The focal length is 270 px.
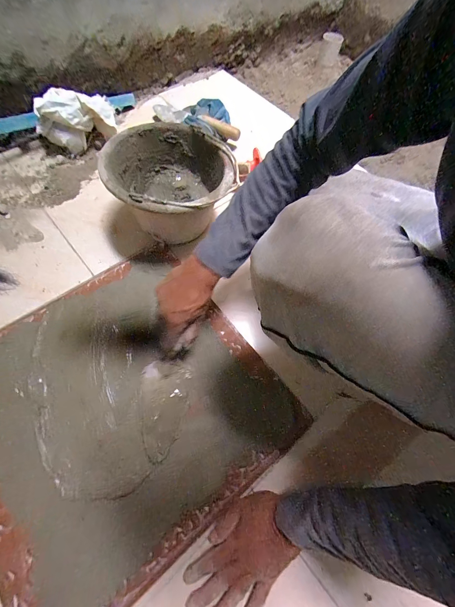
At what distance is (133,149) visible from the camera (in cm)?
56.4

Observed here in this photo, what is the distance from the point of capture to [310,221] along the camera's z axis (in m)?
0.200

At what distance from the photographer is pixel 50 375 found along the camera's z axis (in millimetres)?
482

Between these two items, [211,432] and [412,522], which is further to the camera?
[211,432]

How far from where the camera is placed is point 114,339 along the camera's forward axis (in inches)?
20.22

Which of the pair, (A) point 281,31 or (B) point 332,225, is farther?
(A) point 281,31

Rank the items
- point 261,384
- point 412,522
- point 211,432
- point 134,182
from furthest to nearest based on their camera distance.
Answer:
1. point 134,182
2. point 261,384
3. point 211,432
4. point 412,522

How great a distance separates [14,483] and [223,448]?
0.325 m

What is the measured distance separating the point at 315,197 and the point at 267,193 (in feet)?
0.567

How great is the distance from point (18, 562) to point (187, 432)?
0.279m

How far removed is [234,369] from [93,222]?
0.489m

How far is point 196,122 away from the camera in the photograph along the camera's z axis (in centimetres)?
73.5

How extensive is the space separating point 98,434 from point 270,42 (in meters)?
1.494

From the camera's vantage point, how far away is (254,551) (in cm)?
38.9

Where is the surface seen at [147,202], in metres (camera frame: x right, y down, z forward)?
(-0.138, -0.174, 0.462)

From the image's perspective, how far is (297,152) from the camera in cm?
34.0

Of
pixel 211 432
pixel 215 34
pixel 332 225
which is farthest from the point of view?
pixel 215 34

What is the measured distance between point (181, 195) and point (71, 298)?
334 millimetres

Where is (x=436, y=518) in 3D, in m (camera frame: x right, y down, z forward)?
(0.199, 0.205, 0.255)

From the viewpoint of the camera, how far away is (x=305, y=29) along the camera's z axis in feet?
3.788

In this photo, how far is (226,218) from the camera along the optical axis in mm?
391

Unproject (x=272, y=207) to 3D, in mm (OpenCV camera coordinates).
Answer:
(63, -135, 375)

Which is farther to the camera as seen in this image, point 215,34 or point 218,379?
point 215,34
